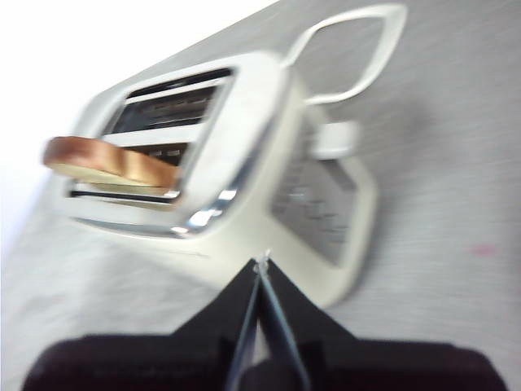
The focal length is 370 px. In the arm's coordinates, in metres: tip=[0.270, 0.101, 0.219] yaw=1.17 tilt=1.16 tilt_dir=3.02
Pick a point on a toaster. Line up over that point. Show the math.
Toaster: pixel (273, 179)
Spot straight below the gripper: (416, 389)
Offset right in the image ≈ -0.022 m
Offset up in the image ≈ 0.088 m
Image right, in the arm's axes = (cos(yaw), sin(yaw)) = (cos(1.17), sin(1.17)) = (0.390, 0.921)
Image up, in the arm's axes = (-sin(yaw), cos(yaw)) = (-0.921, 0.390)
Move = offset right · image right + offset up · image up = -0.022 · (0.390, 0.921) + 0.088 · (-0.921, 0.390) = (-0.090, 0.014) m
New position = tip + move = (0.270, 0.101) + (-0.090, 0.014) = (0.180, 0.115) m
Length of the move = √((-0.090)² + 0.014²) = 0.091 m
Lined up before moving (within 0.02 m)? 0.091 ≥ 0.02, so no
